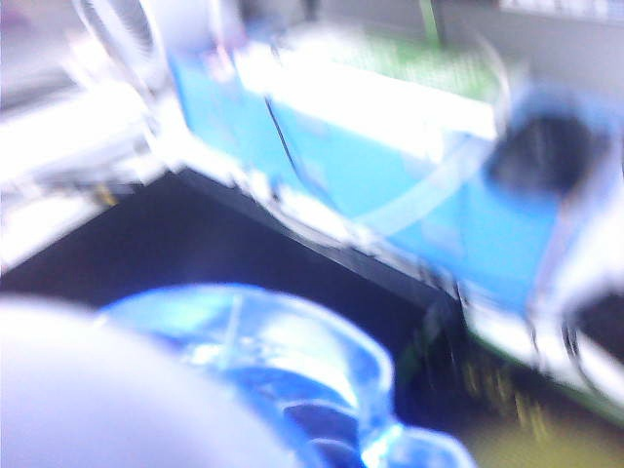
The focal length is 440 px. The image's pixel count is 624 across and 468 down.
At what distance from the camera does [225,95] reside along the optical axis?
20.49 inches

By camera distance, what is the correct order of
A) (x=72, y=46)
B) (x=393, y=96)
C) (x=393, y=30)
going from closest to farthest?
(x=393, y=96) → (x=393, y=30) → (x=72, y=46)

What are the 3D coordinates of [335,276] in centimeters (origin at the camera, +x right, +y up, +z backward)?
(1.6, -3.9, -39.3)

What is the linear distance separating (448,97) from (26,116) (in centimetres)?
60.6

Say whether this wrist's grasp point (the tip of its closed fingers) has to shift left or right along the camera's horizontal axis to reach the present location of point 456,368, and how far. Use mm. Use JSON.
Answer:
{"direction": "right", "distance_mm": 118}

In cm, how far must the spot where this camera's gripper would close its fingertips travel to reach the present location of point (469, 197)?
29.1

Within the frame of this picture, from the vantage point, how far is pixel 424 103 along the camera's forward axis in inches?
15.95

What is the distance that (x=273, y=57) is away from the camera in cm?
51.2

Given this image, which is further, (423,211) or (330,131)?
(330,131)

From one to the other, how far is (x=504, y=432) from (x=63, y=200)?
0.529 meters

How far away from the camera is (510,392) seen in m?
0.332

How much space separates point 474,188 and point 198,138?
16.10 inches

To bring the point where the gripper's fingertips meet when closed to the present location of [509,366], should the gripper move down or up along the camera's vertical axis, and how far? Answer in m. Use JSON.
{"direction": "down", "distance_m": 0.067}

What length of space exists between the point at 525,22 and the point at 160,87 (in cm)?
52.6

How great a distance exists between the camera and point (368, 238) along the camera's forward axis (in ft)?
1.437

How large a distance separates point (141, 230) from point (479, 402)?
348 millimetres

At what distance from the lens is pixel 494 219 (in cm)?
34.3

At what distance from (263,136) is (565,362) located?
1.201 ft

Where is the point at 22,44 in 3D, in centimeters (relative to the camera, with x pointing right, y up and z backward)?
(-48.1, 30.8, -72.3)

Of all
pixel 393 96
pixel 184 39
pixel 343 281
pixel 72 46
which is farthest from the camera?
pixel 72 46

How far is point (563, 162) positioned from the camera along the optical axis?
31.8 cm

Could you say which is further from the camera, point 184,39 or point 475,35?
point 184,39

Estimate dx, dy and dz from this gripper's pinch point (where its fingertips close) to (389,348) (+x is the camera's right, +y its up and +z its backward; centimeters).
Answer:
(6.4, -5.1, -24.1)

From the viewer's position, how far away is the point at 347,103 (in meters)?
0.423

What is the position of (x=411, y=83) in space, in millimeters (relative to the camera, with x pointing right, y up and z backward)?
(93, 147, -439)

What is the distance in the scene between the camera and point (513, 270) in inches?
14.04
